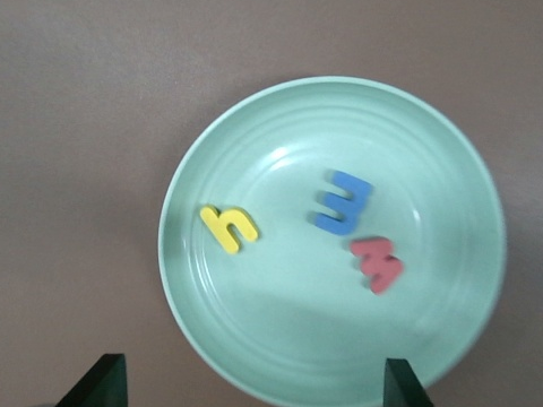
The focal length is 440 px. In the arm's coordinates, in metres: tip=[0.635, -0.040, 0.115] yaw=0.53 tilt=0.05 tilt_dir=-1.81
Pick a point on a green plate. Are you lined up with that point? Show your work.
Green plate: at (284, 317)
Going straight down, the gripper lands at: (274, 288)
Offset right in the picture ≈ 0.005 m
Offset up in the picture ≈ -0.019 m
Picture right, in the arm's axes = (cos(yaw), sin(yaw)) = (cos(0.53), sin(0.53)) = (0.863, 0.506)
Picture up, in the arm's axes = (-sin(yaw), cos(yaw)) = (-0.506, 0.863)
Move = offset right × picture right + offset up × picture up = 0.005 × (0.863, 0.506) + (-0.019) × (-0.506, 0.863) = (0.014, -0.014) m
Target = tip + move = (0.635, -0.040) + (0.014, -0.014) = (0.649, -0.054) m
Length of the move = √(0.014² + (-0.014)²) = 0.01980 m
Lined up (within 0.02 m)? 0.01980 < 0.02, so yes
